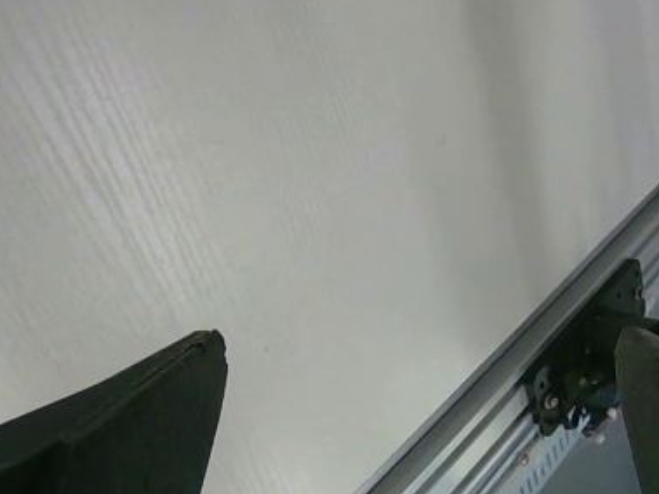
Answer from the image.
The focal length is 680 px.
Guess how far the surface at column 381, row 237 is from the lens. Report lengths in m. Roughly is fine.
0.41m
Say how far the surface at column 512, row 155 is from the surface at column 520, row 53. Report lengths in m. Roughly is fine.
0.07m
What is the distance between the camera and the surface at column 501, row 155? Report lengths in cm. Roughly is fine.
48cm
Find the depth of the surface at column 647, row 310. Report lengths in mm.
680mm
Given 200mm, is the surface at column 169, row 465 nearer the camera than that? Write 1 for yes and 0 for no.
1
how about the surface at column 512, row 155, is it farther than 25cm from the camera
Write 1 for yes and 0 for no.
1
